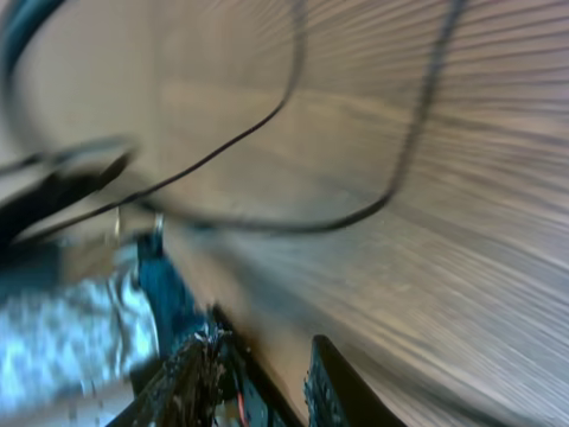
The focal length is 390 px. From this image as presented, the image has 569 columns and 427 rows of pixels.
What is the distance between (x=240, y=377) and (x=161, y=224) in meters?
0.576

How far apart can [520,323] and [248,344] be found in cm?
41.1

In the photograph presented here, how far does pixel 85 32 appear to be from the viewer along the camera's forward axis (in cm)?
80.3

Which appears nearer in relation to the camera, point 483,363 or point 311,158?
point 483,363

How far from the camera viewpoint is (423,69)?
0.863 ft

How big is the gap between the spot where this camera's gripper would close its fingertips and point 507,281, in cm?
18.7

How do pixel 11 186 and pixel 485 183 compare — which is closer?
pixel 485 183

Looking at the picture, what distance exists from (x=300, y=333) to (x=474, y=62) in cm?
31.6

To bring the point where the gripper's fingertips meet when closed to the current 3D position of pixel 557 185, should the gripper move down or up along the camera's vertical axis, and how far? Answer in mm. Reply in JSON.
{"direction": "up", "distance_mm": 49}

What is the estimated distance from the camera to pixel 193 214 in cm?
74.7

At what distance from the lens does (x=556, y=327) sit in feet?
0.679

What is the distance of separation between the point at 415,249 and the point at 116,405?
381mm

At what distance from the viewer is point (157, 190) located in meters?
0.994

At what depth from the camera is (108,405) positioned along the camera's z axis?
17.04 inches

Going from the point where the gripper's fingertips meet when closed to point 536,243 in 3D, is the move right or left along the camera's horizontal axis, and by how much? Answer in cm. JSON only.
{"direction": "right", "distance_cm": 14.0}

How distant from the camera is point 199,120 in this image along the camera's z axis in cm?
66.6

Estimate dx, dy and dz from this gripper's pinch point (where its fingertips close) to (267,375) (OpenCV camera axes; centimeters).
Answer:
(-1.9, 18.2, 41.8)

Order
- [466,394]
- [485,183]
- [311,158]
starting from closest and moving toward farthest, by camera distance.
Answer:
[485,183]
[466,394]
[311,158]

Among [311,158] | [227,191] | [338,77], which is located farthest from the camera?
[227,191]

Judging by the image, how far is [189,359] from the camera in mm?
76

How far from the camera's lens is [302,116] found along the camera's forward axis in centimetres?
39.4

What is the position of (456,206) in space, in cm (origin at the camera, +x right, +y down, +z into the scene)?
(11.0, -0.4, 25.1)

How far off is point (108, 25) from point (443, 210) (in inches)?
33.49

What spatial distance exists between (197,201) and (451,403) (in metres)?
0.551

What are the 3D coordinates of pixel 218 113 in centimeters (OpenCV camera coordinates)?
(-10.2, -15.5, 59.1)

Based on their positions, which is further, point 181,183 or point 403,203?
point 181,183

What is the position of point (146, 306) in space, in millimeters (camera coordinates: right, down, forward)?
(-421, 283, 1154)
